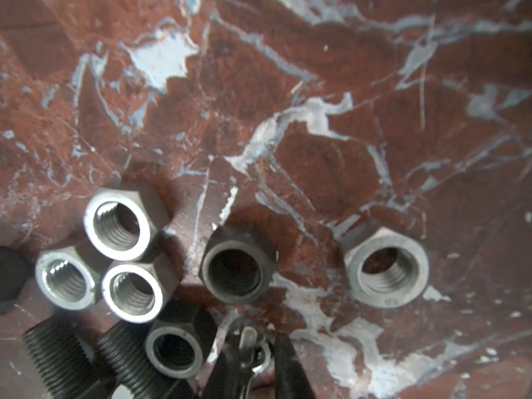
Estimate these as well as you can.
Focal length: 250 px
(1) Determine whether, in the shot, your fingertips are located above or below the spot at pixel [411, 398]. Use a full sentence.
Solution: The fingertips appear above the spot at pixel [411, 398] in the shot.
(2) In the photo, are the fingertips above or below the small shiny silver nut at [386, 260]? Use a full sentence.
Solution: The fingertips appear below the small shiny silver nut at [386, 260] in the photo.
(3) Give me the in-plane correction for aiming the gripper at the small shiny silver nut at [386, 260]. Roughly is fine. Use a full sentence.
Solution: Centering the claw on the small shiny silver nut at [386, 260] means moving it 47 mm right and 31 mm up.
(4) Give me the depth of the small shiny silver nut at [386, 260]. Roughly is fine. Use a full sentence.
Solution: The estimated depth of the small shiny silver nut at [386, 260] from the camera is 87 mm.
